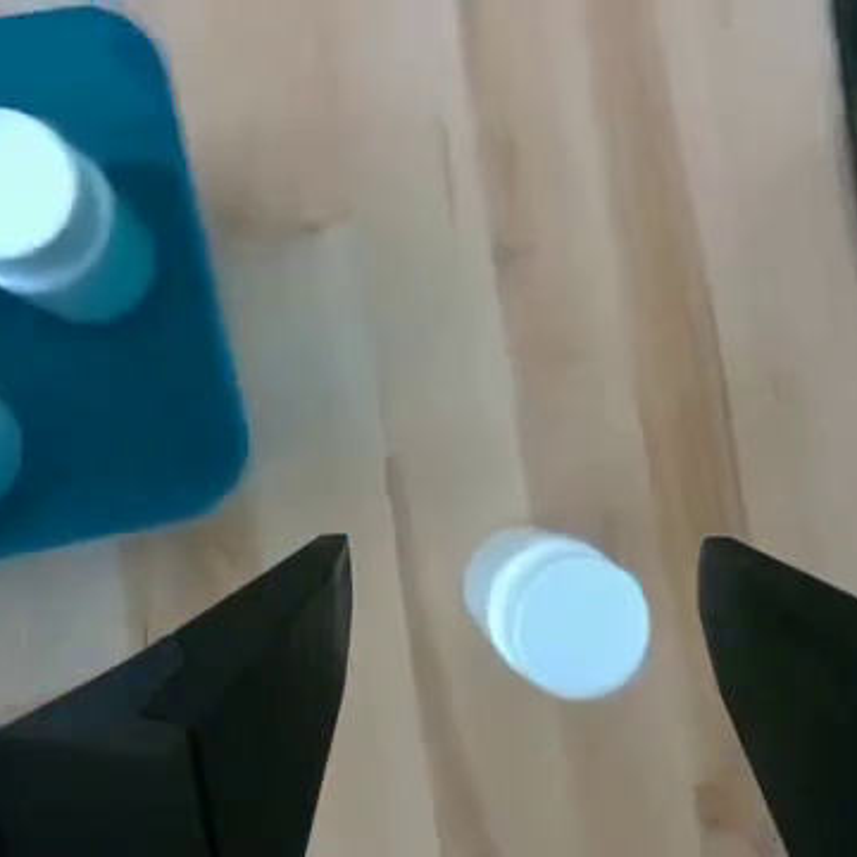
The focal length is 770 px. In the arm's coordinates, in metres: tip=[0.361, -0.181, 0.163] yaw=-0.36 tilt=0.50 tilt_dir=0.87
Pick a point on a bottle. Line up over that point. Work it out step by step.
Bottle: at (15, 201)
Spot straight below the gripper: (407, 546)
Error right in the image ~ -0.100 m
Error up in the image ~ 0.082 m
Image right, in the arm's axes = (cos(yaw), sin(yaw)) = (cos(-0.36), sin(-0.36)) = (0.936, -0.352)
Image up, in the arm's axes = (-sin(yaw), cos(yaw)) = (0.352, 0.936)
Move = error right * image right + error up * image up = -0.100 * (0.936, -0.352) + 0.082 * (0.352, 0.936) = (-0.065, 0.112) m
Target = tip + move = (0.361, -0.181) + (-0.065, 0.112) = (0.296, -0.069) m
Length of the move = sqrt((-0.065)**2 + 0.112**2) = 0.129 m
Lined up before the move (within 0.02 m)? 0.129 >= 0.02, so no
